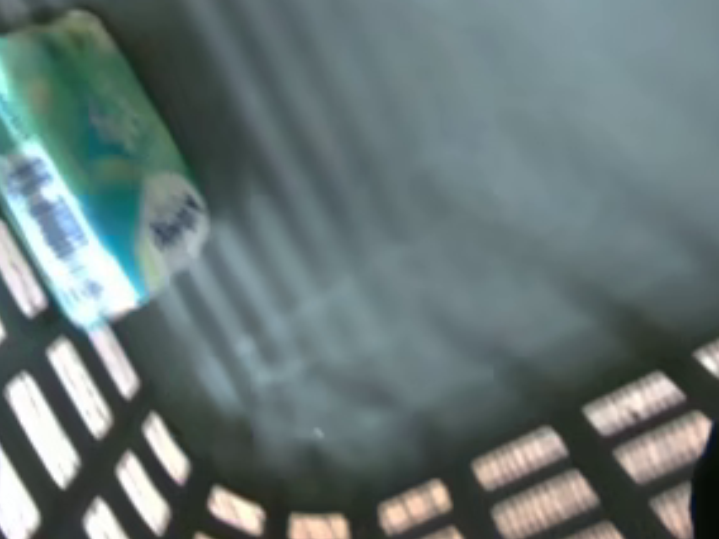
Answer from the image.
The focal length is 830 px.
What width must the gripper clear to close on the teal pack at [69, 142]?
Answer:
~4.9 centimetres
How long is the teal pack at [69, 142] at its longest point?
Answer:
~7.2 centimetres
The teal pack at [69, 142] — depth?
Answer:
~20.1 centimetres
